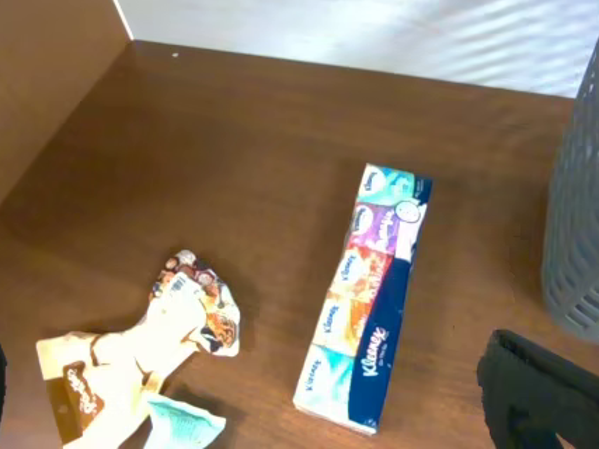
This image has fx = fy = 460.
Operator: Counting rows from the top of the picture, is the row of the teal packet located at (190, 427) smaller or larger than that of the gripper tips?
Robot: larger
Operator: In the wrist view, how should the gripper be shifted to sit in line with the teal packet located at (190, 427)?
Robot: 66 mm to the left; 308 mm down
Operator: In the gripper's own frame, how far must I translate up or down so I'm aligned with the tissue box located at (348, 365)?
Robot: 238 mm down
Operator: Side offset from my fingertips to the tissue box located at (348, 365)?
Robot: 78 mm to the right
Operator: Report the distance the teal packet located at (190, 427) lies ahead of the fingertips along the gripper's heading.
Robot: 216 mm
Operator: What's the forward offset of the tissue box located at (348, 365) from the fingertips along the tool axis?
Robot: 225 mm
